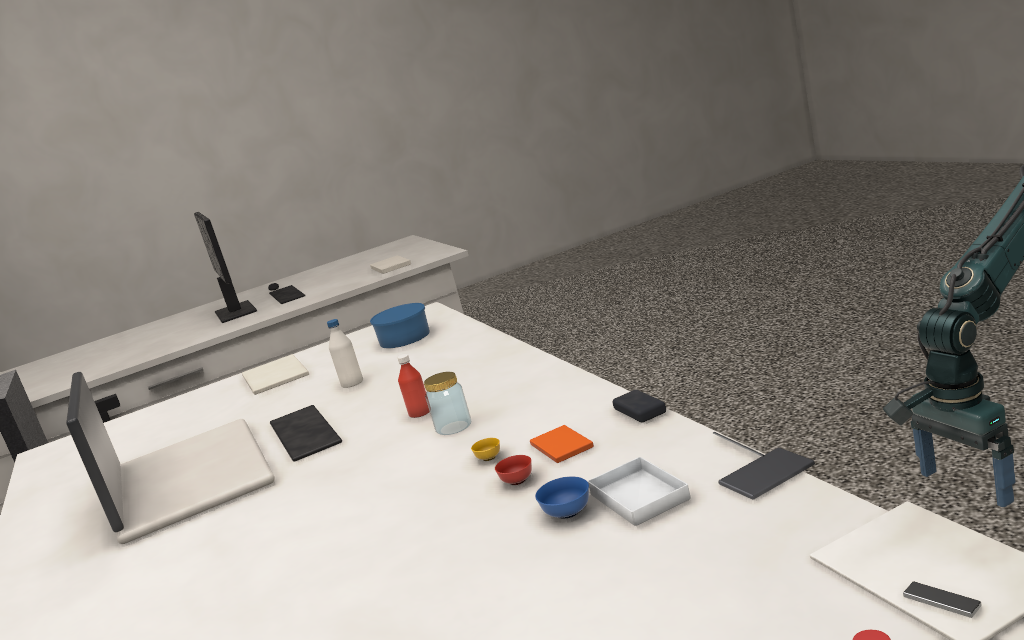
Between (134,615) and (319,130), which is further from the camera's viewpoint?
(319,130)

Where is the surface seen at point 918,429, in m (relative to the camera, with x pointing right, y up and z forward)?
(0.562, -0.151, 1.252)

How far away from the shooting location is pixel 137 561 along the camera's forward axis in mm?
1910

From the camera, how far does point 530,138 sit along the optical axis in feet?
23.472

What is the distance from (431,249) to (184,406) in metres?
2.192

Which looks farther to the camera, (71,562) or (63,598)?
(71,562)

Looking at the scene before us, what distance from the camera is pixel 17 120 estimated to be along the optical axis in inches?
224.74

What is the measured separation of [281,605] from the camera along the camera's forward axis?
1601 mm

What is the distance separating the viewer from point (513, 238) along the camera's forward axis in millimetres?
7244

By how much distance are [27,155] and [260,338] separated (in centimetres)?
264.2

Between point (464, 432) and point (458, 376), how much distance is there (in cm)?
39.4

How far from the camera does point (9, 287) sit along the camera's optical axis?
19.195 feet

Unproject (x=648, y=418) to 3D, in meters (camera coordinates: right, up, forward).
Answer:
(0.291, -0.210, 1.930)

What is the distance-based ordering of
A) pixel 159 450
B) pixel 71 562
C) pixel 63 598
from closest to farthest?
pixel 63 598
pixel 71 562
pixel 159 450

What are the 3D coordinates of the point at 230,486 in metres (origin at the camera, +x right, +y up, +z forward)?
(-0.653, -0.386, 2.100)

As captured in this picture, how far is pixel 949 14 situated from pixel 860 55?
92.7cm

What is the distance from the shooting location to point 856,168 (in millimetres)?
7624

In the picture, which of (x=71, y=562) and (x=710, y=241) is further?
(x=710, y=241)

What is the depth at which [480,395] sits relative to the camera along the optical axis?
232.2cm

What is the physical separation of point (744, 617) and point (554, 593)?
1.007ft

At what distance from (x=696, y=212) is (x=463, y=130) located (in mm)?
2094

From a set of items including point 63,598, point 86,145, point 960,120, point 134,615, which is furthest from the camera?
point 960,120

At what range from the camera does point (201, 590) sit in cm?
172.4
